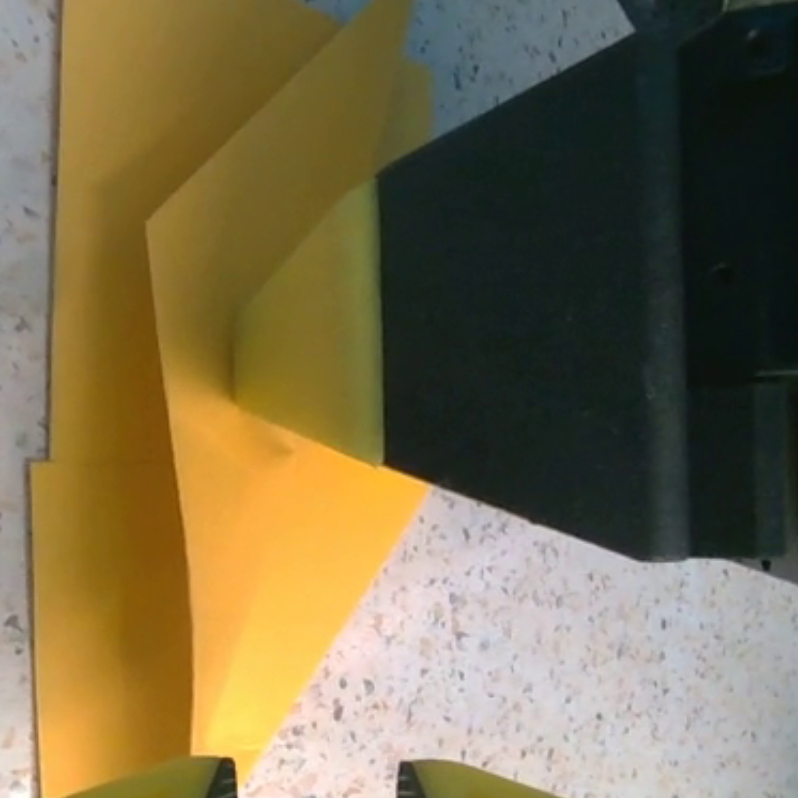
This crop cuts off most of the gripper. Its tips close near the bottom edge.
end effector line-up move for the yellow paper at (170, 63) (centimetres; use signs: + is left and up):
[+2.8, +7.4]
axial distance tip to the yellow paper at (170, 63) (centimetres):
10.0
